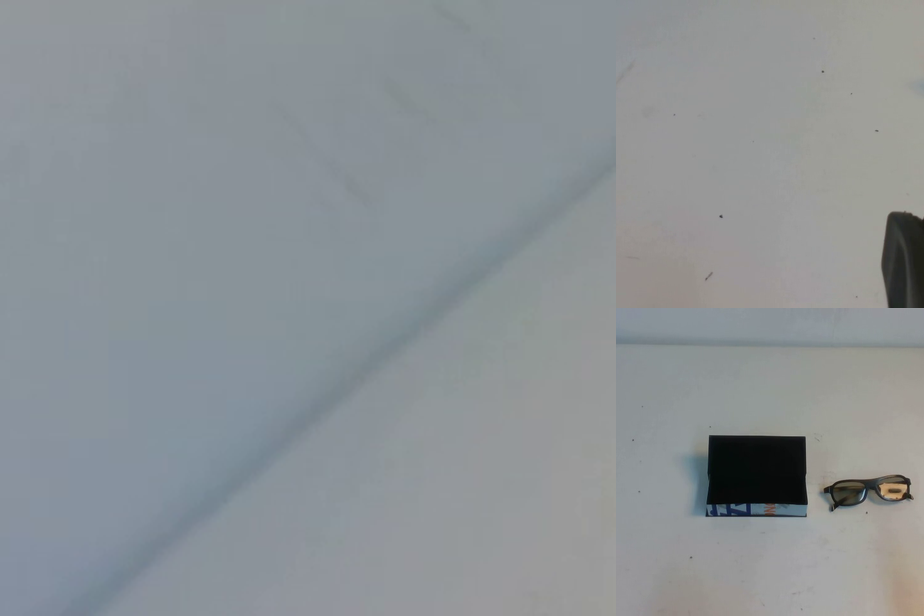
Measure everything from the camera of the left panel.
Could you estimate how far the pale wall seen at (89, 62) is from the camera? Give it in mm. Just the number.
741
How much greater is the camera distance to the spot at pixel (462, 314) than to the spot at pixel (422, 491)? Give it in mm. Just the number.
123
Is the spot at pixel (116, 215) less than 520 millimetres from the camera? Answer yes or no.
no
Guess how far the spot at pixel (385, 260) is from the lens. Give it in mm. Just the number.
813
